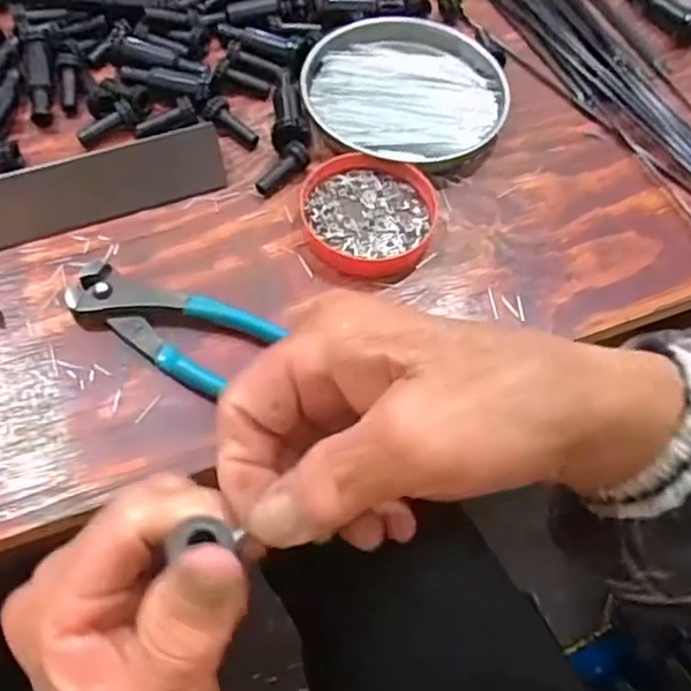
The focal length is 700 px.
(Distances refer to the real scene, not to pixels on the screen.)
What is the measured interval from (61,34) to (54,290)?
0.648 ft

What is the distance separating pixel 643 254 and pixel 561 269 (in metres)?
0.05

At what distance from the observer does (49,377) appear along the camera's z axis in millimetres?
360

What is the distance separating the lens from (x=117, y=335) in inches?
14.65

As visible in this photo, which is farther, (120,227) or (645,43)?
(645,43)

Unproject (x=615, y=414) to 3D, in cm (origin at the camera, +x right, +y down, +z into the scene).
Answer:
(7.9, 2.0, 20.7)

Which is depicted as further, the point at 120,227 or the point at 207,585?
the point at 120,227

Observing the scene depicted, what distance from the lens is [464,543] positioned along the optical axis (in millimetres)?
451

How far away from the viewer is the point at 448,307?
1.305ft

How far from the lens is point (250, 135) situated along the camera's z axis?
0.44 m

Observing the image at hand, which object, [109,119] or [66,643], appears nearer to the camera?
[66,643]

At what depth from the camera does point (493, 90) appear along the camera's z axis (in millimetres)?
475

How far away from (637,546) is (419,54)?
387 millimetres

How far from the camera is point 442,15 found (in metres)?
0.52

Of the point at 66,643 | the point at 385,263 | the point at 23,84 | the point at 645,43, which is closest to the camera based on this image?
the point at 66,643

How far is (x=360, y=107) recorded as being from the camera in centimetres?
46.4

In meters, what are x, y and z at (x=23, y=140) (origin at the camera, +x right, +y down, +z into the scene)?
(-0.204, -0.130, 0.440)

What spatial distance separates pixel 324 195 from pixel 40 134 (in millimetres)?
189

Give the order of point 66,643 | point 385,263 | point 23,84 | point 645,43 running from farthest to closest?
point 645,43 → point 23,84 → point 385,263 → point 66,643

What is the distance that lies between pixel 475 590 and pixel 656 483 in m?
0.25

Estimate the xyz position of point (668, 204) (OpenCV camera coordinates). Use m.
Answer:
(0.206, -0.090, 0.451)

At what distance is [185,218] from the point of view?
0.42 meters

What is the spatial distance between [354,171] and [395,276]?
0.269 feet
